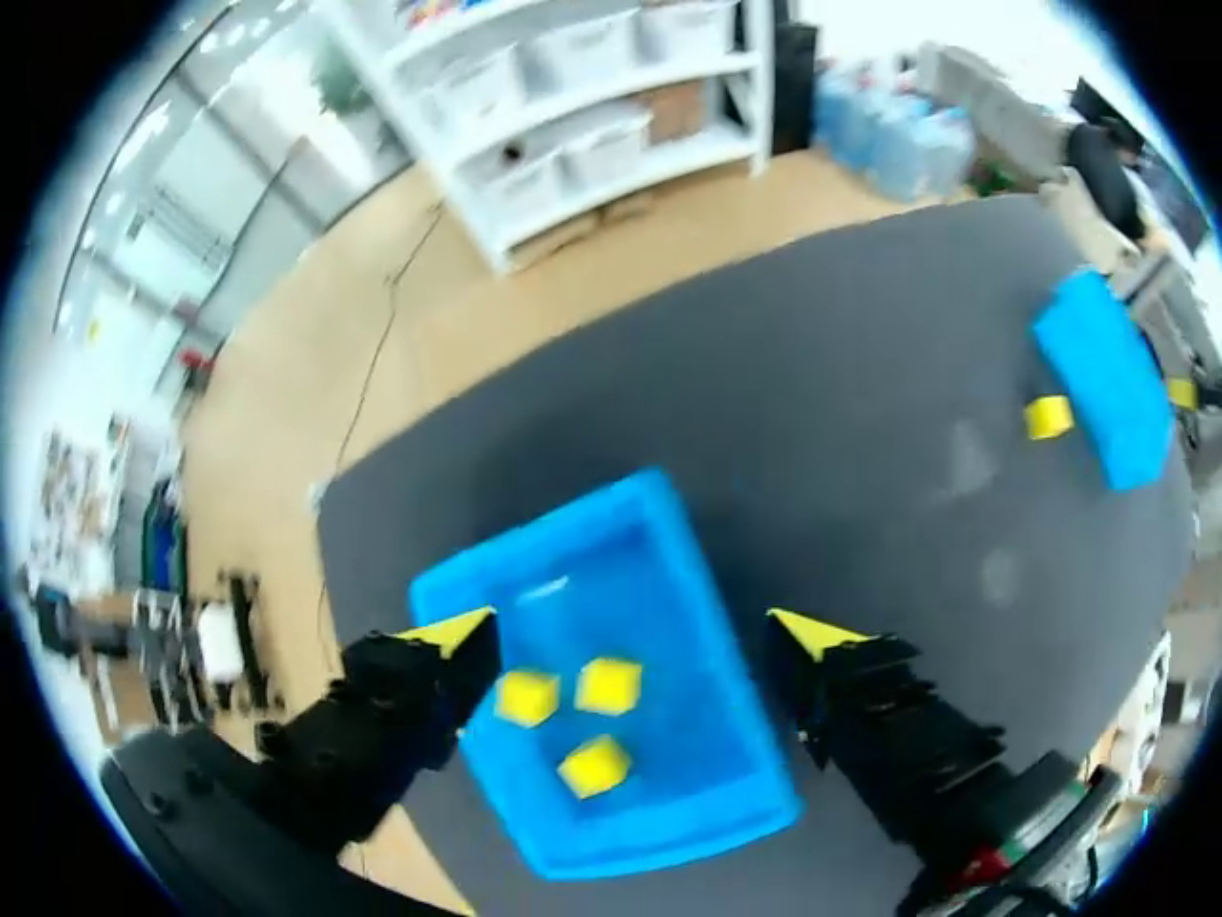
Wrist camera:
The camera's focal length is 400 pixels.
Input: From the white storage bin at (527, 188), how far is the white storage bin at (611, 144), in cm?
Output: distance from the white storage bin at (527, 188) to the white storage bin at (611, 144) is roughly 31.6 centimeters
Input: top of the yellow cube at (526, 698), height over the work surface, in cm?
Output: Measured up from the work surface, the highest point of the yellow cube at (526, 698) is at 3.4 centimeters.
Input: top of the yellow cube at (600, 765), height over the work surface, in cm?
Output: Measured up from the work surface, the highest point of the yellow cube at (600, 765) is at 3.9 centimeters.
